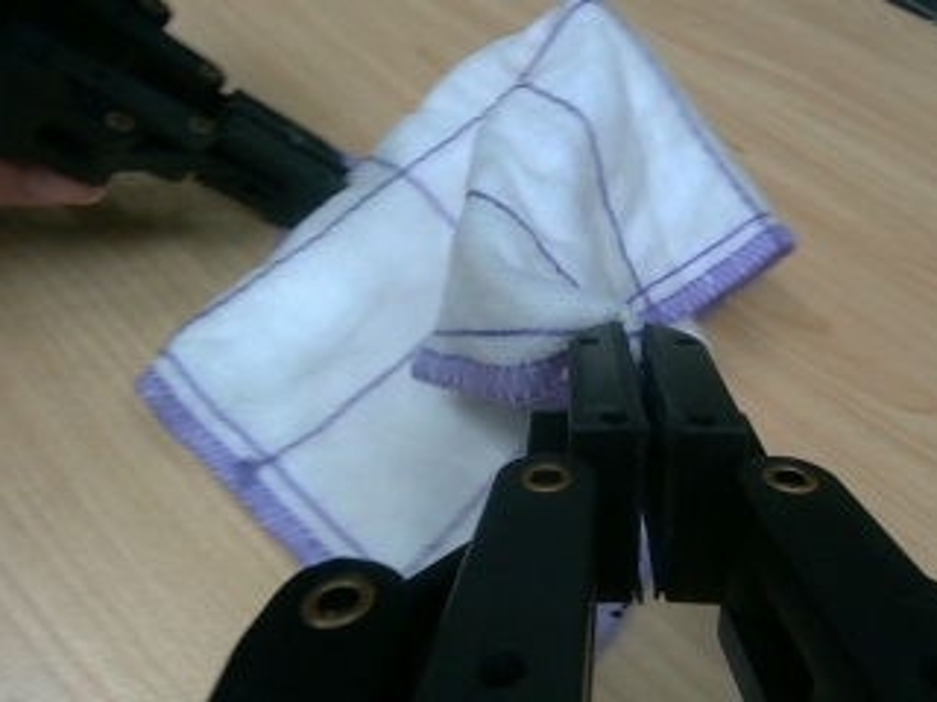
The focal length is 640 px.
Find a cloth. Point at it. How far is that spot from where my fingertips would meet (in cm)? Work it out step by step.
Where the fingertips would meet: pixel (617, 387), depth: about 11.2 cm
Cloth: pixel (549, 212), depth: about 16.5 cm
Ahead = object depth - fingertip depth = 16.5 - 11.2 = 5.3 cm
Right of the fingertips: about -1.3 cm
Down from the fingertips: about -4.2 cm
Straight-line distance = sqrt(ahead^2 + right^2 + down^2) = sqrt(5.3^2 + (-1.3)^2 + (-4.2)^2) = 6.9 cm
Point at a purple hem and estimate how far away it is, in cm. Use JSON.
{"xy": [183, 425], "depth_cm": 16.8}
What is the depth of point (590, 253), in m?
0.166
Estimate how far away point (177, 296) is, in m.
0.196
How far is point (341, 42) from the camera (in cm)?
28.6
